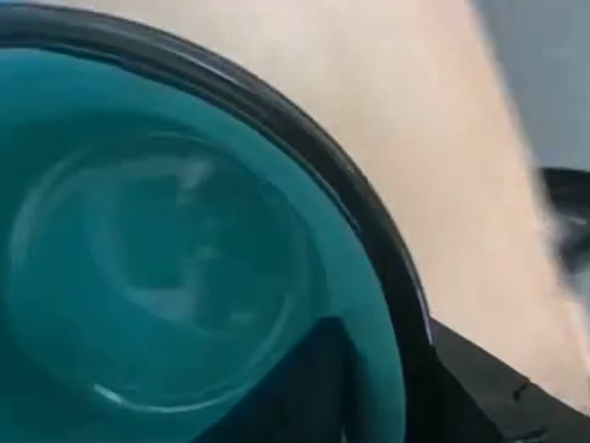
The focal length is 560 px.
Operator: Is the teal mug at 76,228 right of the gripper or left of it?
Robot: left
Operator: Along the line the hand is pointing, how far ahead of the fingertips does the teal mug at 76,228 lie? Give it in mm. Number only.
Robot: 26
